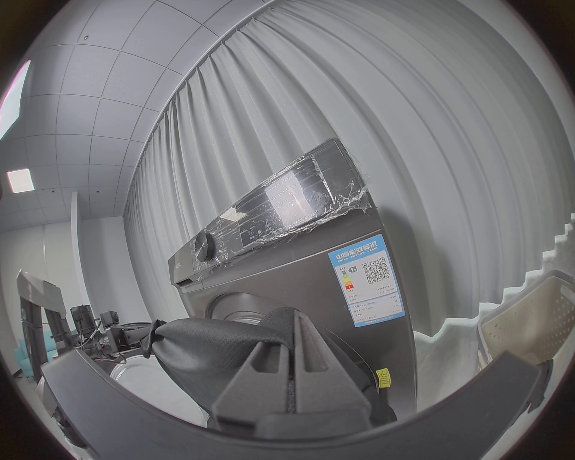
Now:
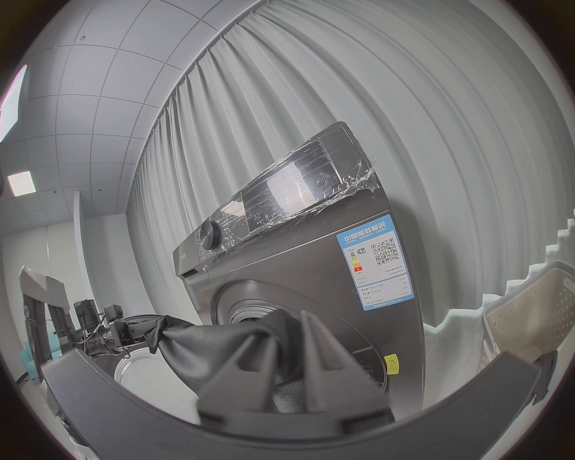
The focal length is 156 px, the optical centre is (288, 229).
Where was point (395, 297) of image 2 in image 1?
[386, 314]
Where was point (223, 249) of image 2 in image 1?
[217, 261]
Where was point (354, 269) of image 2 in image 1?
[345, 287]
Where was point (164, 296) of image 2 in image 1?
[160, 302]
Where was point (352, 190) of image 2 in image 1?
[344, 209]
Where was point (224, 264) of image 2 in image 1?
[218, 276]
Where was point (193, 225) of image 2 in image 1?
[190, 233]
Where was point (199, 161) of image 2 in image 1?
[198, 168]
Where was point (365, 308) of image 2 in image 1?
[356, 325]
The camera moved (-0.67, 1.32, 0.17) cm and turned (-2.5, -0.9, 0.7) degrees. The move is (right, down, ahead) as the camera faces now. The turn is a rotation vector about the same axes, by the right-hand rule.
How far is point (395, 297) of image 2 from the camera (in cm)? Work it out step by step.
In image 1: (386, 314)
Lens distortion: too large to triangulate
Depth ≈ 15.9 cm
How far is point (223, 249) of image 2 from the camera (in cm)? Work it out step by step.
In image 1: (217, 261)
Lens distortion: small
Without the rotation = (217, 261) rotated by (2.5, 0.9, -0.7) degrees = (221, 255)
Parallax in y = 255 − 249 = 6 px, too small to triangulate
Depth ≈ 27.7 cm
